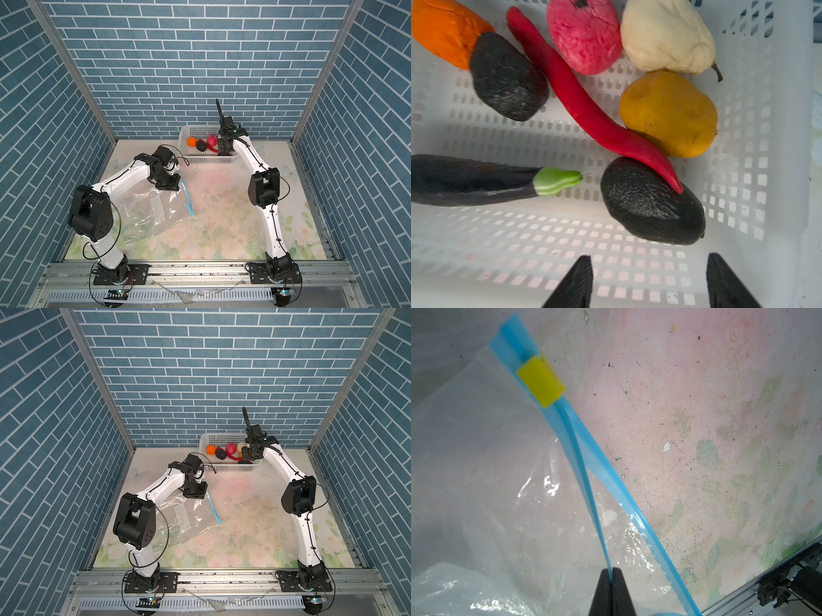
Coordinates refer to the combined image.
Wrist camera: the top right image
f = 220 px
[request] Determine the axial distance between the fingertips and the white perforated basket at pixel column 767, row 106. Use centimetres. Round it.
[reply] 8
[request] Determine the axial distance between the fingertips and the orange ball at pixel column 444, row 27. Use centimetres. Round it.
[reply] 15
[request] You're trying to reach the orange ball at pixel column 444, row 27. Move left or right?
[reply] left
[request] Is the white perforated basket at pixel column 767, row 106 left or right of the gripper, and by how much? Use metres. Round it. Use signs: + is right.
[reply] 0.09
